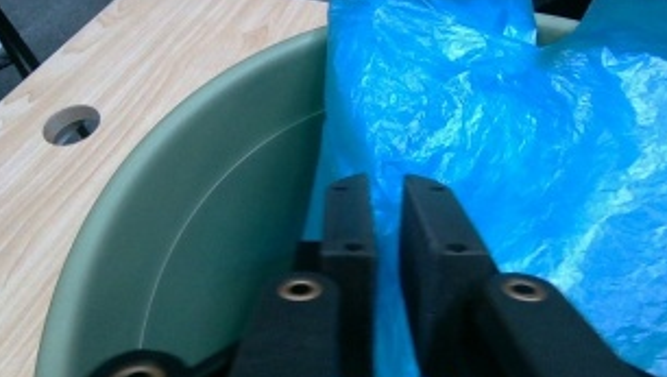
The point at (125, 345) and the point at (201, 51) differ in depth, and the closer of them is the point at (125, 345).
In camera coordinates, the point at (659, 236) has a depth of 12 cm.
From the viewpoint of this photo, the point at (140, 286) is 14 cm away.
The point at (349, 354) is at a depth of 8 cm.
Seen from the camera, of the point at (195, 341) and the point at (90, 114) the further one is the point at (90, 114).
